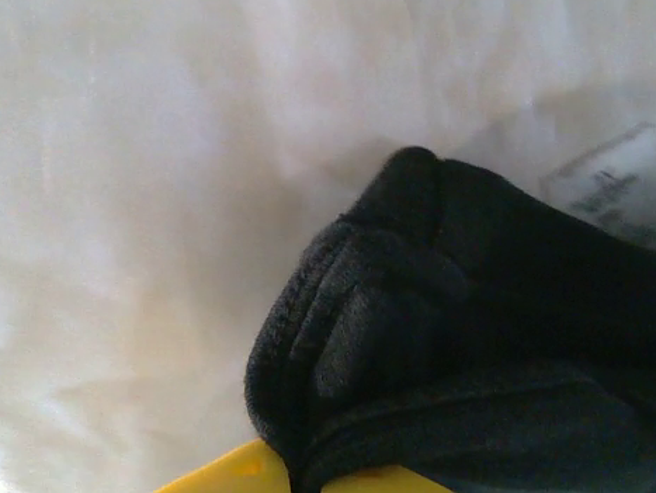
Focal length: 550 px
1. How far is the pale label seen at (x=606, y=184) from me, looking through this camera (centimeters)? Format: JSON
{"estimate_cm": 13.2}
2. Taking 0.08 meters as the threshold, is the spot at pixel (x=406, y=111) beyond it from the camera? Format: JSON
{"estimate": true}
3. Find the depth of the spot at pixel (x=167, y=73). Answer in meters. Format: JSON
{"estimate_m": 0.094}
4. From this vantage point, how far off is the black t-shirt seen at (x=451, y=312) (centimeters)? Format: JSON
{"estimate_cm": 11.0}
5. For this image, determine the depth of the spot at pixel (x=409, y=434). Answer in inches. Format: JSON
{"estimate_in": 3.4}
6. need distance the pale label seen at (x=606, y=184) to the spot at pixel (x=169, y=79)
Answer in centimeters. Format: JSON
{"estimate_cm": 10.1}
